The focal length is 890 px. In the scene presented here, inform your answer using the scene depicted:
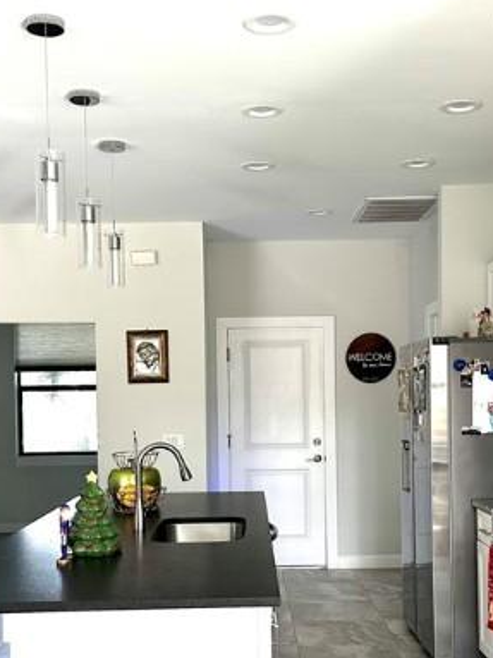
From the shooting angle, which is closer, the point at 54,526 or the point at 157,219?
the point at 54,526

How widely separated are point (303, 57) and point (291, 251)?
12.4 feet

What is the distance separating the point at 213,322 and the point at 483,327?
284 centimetres

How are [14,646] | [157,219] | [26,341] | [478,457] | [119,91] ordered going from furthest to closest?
[26,341] > [157,219] > [478,457] > [119,91] > [14,646]

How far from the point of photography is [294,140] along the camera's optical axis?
4300 mm

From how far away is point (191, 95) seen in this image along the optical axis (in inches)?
144

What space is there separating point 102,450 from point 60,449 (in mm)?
3516

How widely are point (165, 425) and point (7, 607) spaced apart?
3847 millimetres

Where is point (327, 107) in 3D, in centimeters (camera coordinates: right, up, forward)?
(34, 92, 384)

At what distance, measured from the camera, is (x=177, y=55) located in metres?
3.25

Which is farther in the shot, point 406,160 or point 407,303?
point 407,303

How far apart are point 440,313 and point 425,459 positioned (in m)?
1.05

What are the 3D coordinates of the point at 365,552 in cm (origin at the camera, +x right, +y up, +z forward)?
(94, -177, 690)

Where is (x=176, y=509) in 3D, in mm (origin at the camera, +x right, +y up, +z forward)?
(-333, -855, 4152)

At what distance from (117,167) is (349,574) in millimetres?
3644

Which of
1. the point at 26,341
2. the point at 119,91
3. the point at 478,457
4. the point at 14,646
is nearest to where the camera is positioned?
the point at 14,646

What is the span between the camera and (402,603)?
535cm

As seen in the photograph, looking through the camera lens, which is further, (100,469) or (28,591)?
(100,469)

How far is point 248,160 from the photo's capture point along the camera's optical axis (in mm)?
4644

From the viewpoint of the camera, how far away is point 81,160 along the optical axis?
457 cm

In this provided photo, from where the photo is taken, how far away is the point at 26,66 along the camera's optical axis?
3334 mm

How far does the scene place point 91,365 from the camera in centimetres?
965

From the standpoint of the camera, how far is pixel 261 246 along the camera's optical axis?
7044mm
